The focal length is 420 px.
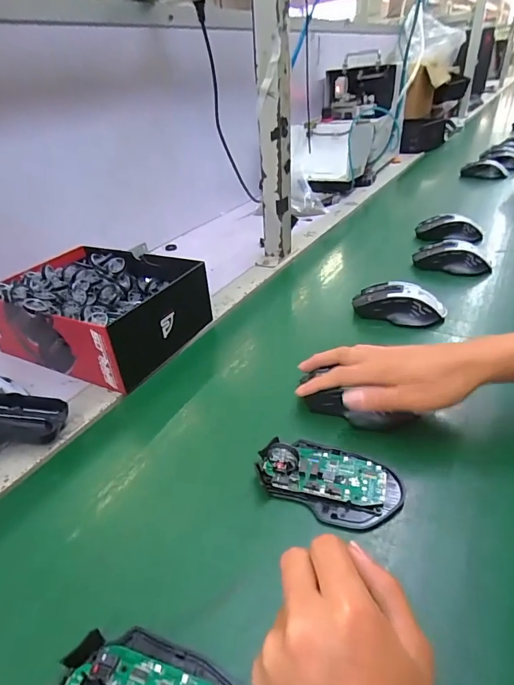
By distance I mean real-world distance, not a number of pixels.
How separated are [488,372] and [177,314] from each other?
38.5cm

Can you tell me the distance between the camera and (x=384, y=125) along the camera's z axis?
1178 millimetres

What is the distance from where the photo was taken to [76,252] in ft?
2.110

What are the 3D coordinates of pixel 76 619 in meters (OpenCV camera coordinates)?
(-0.137, 0.210, 0.306)

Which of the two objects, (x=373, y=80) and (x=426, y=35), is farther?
(x=426, y=35)

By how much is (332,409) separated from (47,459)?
280mm

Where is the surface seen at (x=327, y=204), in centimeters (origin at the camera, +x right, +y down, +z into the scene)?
(16.9, -33.3, 103.8)

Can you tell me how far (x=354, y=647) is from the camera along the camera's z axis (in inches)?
6.89

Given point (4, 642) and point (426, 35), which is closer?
point (4, 642)

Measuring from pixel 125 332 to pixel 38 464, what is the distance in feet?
0.740

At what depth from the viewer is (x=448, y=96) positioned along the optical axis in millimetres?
1902

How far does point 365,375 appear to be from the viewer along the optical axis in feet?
1.295

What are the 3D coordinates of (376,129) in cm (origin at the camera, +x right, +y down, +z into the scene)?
(32.4, -57.9, 117.4)

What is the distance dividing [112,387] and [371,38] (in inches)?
68.01

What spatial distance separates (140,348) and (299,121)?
931mm

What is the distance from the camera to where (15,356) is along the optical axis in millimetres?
554

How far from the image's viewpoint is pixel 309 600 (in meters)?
0.196

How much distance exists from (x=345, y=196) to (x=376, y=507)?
92.3cm

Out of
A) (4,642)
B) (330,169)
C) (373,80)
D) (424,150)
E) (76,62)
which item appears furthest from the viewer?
(424,150)

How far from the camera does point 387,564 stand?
294 mm

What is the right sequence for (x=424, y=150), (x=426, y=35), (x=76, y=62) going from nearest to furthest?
1. (x=76, y=62)
2. (x=424, y=150)
3. (x=426, y=35)

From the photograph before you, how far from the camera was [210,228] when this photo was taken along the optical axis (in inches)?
39.02

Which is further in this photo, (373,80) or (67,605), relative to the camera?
(373,80)
